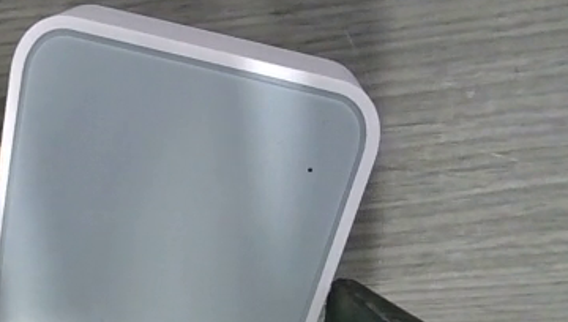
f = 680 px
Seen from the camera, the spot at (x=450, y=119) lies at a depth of 15cm.
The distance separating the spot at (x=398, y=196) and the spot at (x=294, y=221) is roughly 3cm.
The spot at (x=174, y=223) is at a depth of 13cm.
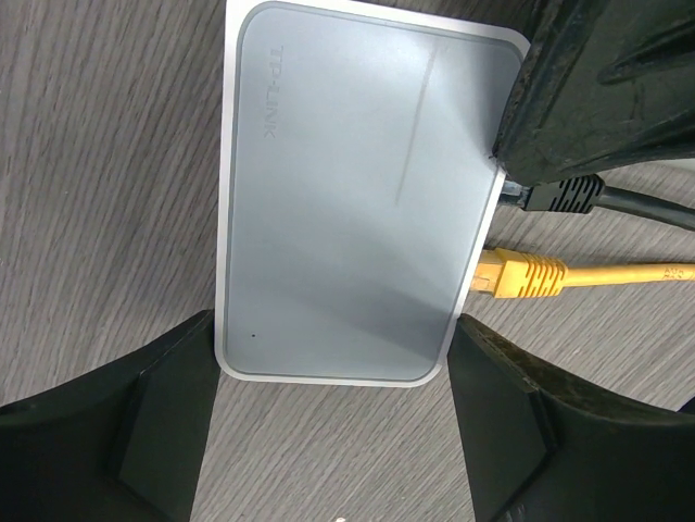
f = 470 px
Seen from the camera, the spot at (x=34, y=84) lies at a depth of 11cm.
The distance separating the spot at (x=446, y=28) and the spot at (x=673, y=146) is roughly 5cm.
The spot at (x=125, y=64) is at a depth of 11cm.
